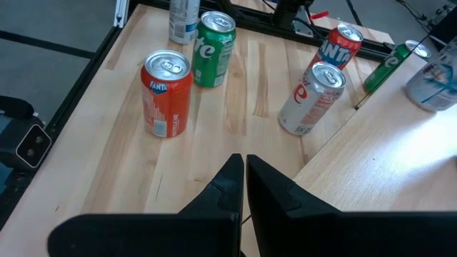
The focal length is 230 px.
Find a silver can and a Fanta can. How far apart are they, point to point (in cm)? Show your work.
Silver can: at (319, 89), depth ≈ 33.3 cm
Fanta can: at (167, 78), depth ≈ 26.8 cm
Offset in the image plane ≈ 20.1 cm
Depth offset = 33.3 - 26.8 = 6.5 cm
Straight-line distance = √(offset in the image plane² + depth offset²) = √(20.1² + 6.5²) = 21.1 cm
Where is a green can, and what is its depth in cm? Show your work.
Position in the image: (215, 33)
Edges: (194, 47), (230, 51)
Size in pixels = √((230 - 194)² + (51 - 47)²) = 36 px
Physical size ≈ 5.9 cm
Distance from the camera = focal length × physical size / size in pixels = 230 × 5.9 / 36 = 37.7 cm
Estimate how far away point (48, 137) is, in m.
0.30
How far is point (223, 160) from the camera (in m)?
0.36
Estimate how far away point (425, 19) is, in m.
3.35
